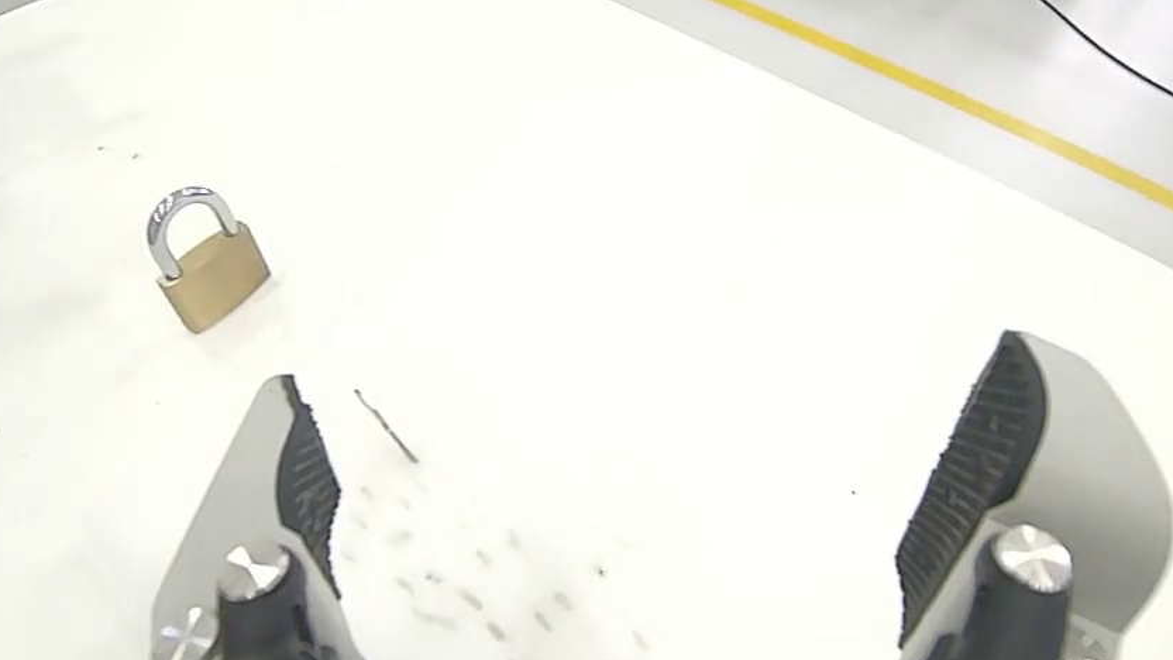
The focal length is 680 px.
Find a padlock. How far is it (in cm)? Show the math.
Position in the image: (212, 282)
Opposite edges: (163, 199), (236, 306)
Span in pixels = sqrt((236 - 163)^2 + (306 - 199)^2) = 130 px
Real span ≈ 5.9 cm
Depth = focal length * real span / span in pixels = 680 * 5.9 / 130 = 30.9 cm
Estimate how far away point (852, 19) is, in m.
2.13
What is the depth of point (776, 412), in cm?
29.3
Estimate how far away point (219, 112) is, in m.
0.41
